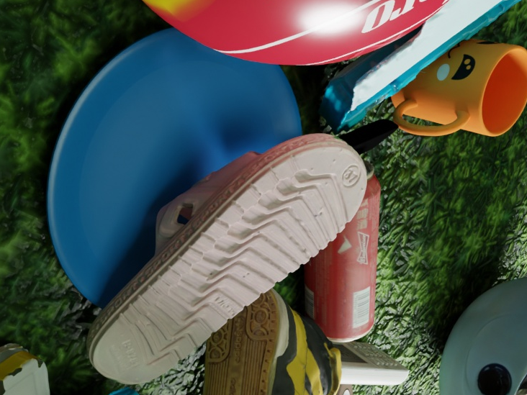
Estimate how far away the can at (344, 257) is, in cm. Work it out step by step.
Edge pixels: (365, 162), (356, 340)
Physical size parallel to the image plane ~ 16.4 cm
Size in the image = sqrt((365 - 356)**2 + (340 - 162)**2) = 178 px
Focal length ~ 660 px
Depth = focal length * physical size / size in the image = 660 * 16.4 / 178 = 60.8 cm
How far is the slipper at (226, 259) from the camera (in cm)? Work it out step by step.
Edge pixels: (90, 363), (357, 152)
Physical size parallel to the image plane ~ 24.6 cm
Size in the image = sqrt((357 - 90)**2 + (363 - 152)**2) = 340 px
Depth = focal length * physical size / size in the image = 660 * 24.6 / 340 = 47.8 cm
